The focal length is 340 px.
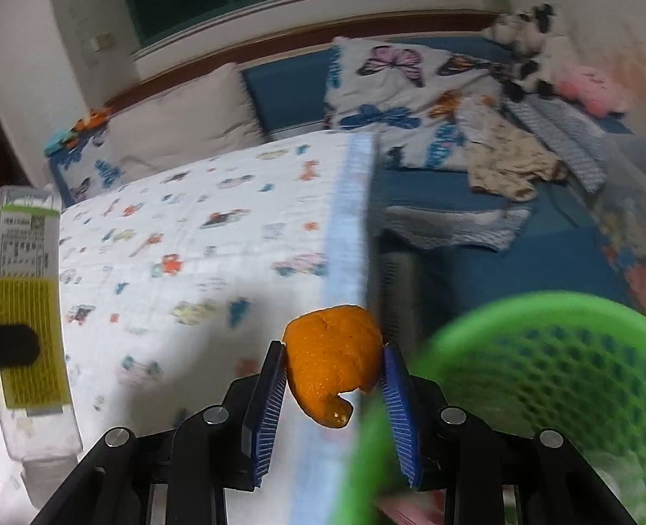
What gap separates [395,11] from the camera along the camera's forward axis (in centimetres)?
136.1

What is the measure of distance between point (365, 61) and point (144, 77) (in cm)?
155.8

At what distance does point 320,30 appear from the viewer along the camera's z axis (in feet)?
3.89

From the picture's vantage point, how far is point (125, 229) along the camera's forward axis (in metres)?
0.43

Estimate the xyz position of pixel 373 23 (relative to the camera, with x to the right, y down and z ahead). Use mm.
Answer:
(204, -1013, 1146)

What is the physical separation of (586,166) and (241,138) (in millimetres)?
1054

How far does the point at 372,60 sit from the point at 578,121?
2.134ft

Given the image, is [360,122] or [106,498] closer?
[106,498]

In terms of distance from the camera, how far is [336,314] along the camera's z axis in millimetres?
123

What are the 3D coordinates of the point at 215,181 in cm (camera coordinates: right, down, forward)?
(-15.4, -11.6, 45.7)

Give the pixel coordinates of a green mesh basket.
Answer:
[565,406]

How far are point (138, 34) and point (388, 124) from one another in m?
1.88

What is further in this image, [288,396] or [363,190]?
[363,190]

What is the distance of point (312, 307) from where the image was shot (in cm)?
24.9

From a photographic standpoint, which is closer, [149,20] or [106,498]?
[106,498]

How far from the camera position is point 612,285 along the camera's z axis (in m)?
0.49

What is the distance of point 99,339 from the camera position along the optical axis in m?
0.28

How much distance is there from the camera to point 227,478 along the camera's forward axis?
6.4cm
